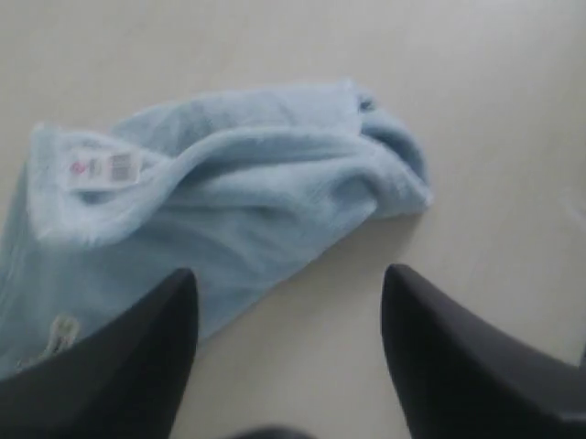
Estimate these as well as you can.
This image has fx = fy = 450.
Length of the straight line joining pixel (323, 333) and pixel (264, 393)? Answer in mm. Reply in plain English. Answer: In the real scene, pixel (323, 333) and pixel (264, 393) are separated by 58 mm, point to point.
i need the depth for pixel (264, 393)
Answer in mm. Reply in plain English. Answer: In camera coordinates, pixel (264, 393) has a depth of 314 mm.
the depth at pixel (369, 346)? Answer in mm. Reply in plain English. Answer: The camera's distance to pixel (369, 346) comes out to 319 mm.
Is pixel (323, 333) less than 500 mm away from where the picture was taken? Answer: Yes.
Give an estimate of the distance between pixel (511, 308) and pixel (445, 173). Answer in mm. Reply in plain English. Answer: A straight line from pixel (511, 308) to pixel (445, 173) would be 110 mm long.
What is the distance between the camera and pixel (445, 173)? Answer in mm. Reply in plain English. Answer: The distance from the camera to pixel (445, 173) is 358 mm.
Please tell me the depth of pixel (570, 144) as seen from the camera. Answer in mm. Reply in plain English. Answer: In camera coordinates, pixel (570, 144) has a depth of 367 mm.
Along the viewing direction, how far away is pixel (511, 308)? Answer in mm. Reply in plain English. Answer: The picture puts pixel (511, 308) at a depth of 330 mm.
